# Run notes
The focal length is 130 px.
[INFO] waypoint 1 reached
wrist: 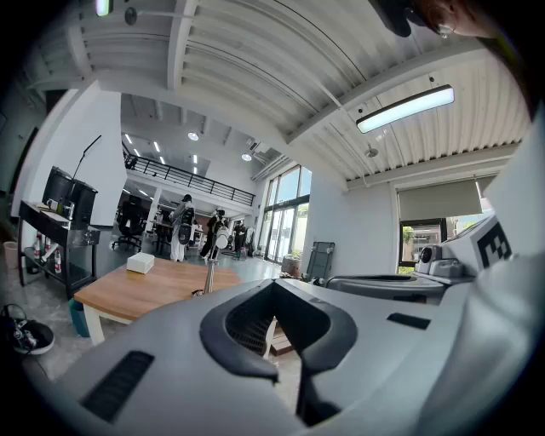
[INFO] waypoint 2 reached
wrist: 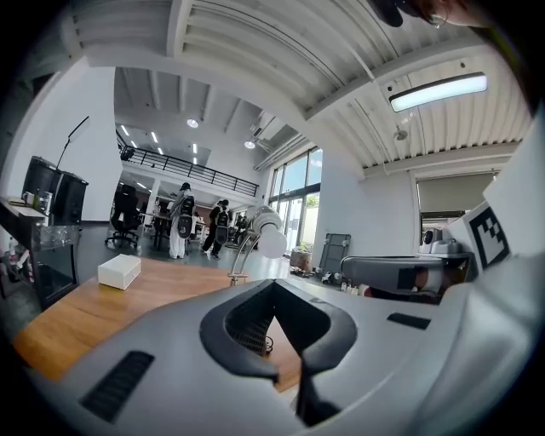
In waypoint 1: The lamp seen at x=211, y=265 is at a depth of 0.66 metres.
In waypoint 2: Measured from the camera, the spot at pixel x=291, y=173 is 5.84 metres away.
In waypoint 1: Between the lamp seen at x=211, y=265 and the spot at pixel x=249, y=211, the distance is 7.37 metres.
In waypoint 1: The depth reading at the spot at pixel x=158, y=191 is 5.06 metres.
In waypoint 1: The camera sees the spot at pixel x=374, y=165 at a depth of 2.16 metres.
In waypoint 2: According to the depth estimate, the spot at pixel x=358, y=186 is 2.76 metres from the camera.
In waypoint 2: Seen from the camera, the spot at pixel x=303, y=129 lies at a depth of 1.65 metres.
